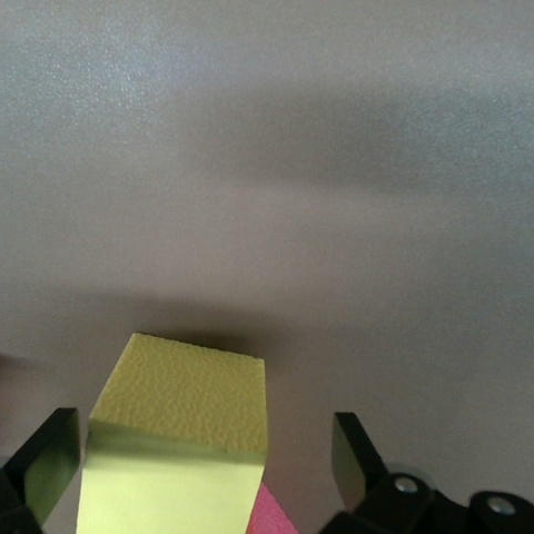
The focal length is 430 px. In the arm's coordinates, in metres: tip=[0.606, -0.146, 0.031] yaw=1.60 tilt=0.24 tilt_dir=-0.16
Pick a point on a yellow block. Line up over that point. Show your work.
Yellow block: at (177, 444)
Where the gripper would land: (206, 434)
Gap right in the picture: about -0.006 m
Gap up in the picture: about 0.015 m (measured in the arm's xy plane; from this camera angle, the point appears below the landing spot)
Picture right, in the arm's axes = (cos(yaw), sin(yaw)) = (cos(1.60), sin(1.60)) = (-0.029, 1.000)
Picture up, in the arm's axes = (-sin(yaw), cos(yaw)) = (-1.000, -0.029)
Move = gap right * picture right + gap up * picture up = -0.006 * (-0.029, 1.000) + 0.015 * (-1.000, -0.029) = (-0.015, -0.006) m
Target = tip + move = (0.606, -0.146) + (-0.015, -0.006) = (0.591, -0.152) m
Length of the move = sqrt((-0.015)^2 + (-0.006)^2) = 0.016 m
Lined up before the move (within 0.02 m)? 0.016 < 0.02, so yes
